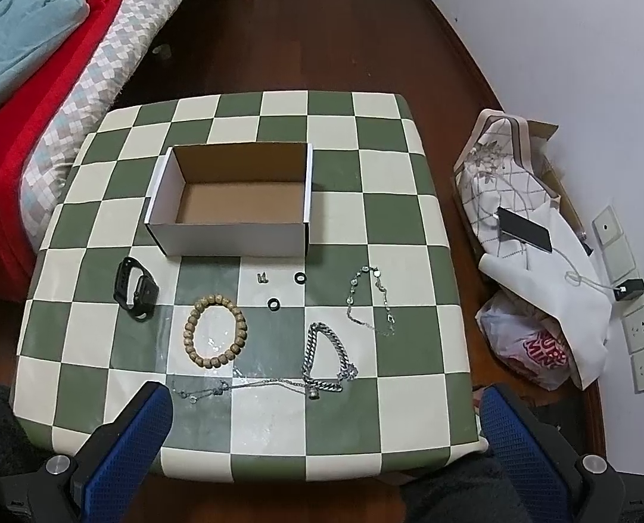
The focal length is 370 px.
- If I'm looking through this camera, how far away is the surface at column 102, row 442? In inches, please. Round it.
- The surface at column 102, row 442 has a depth from the camera of 3 in.
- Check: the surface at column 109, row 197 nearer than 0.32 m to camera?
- No.
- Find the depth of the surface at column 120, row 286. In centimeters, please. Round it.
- In this image, the depth of the surface at column 120, row 286 is roughly 39 cm.
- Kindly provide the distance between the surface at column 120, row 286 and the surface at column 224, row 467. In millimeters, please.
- Straight-line distance, the surface at column 120, row 286 to the surface at column 224, row 467: 239 mm.
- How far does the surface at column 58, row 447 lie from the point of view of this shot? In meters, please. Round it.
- The distance from the camera to the surface at column 58, row 447 is 0.30 m.
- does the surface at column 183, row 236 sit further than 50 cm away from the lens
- No.
